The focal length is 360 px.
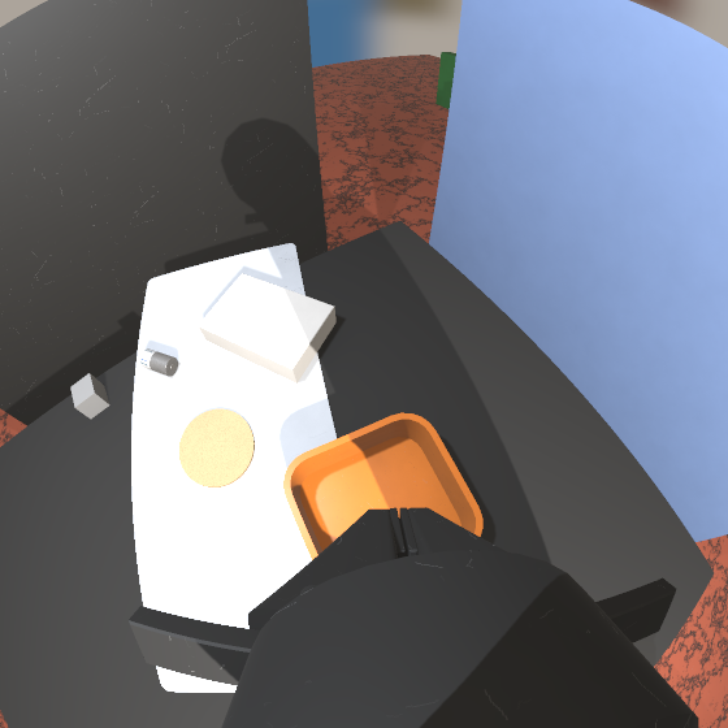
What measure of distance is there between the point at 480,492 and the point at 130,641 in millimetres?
436

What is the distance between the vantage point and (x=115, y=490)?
35.5 centimetres

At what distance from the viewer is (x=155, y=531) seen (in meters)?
0.333

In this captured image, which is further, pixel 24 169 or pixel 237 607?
pixel 24 169

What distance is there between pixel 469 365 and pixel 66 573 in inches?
23.10

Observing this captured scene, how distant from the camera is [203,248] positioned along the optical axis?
29.10 inches

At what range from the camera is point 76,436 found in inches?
15.25

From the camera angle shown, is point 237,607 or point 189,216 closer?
point 237,607

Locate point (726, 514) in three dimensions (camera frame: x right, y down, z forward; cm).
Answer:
(54.7, 22.7, 31.9)

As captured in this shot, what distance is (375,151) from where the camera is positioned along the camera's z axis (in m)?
2.199

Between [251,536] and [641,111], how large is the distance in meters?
0.610

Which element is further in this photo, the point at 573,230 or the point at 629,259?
the point at 573,230

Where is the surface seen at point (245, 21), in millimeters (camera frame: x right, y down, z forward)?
(-203, -585, 401)

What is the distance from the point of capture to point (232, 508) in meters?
0.352

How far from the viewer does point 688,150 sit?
0.214 m

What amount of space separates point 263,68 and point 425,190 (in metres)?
1.611

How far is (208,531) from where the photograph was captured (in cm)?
33.8
